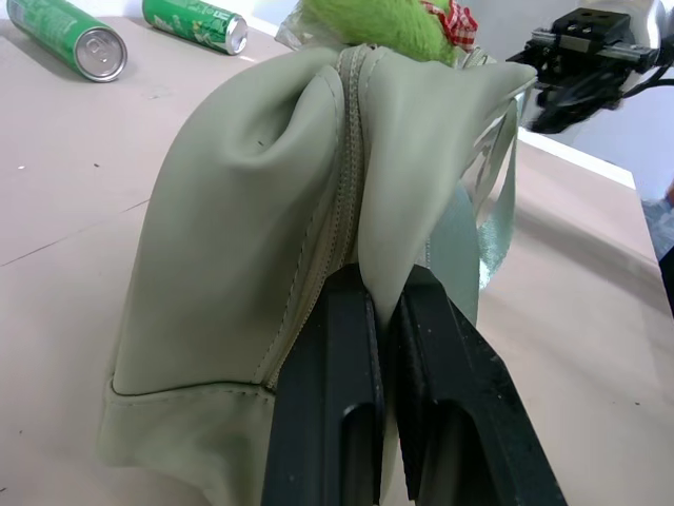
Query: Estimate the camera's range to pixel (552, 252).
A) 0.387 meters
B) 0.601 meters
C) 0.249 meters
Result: A
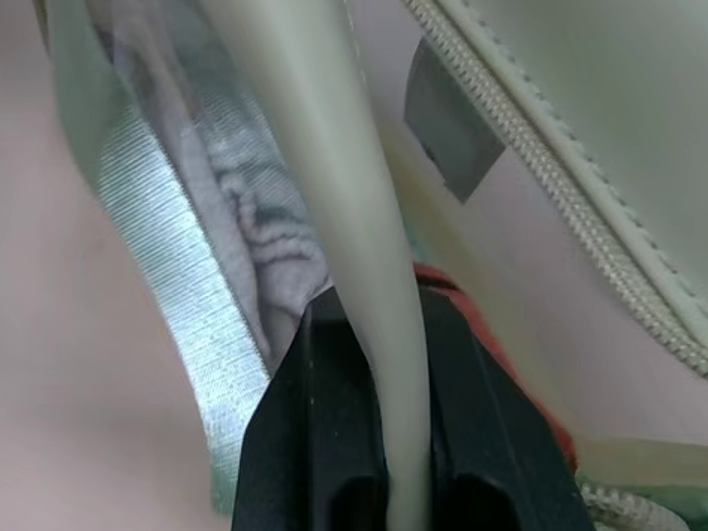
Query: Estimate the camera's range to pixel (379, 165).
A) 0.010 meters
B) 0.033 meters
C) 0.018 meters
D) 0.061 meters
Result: D
